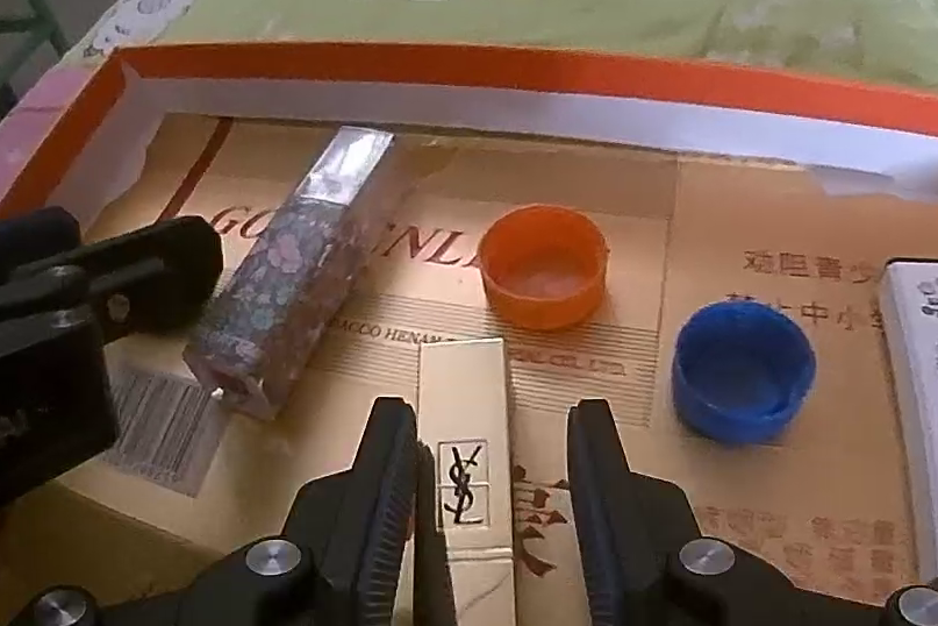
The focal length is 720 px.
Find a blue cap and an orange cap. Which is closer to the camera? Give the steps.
Blue cap: at (739, 358), depth: about 14.7 cm
Orange cap: at (545, 253), depth: about 17.4 cm
Comparison: 14.7 < 17.4
Answer: blue cap
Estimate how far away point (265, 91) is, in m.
0.218
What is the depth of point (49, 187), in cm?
19.5
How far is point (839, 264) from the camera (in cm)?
16.8
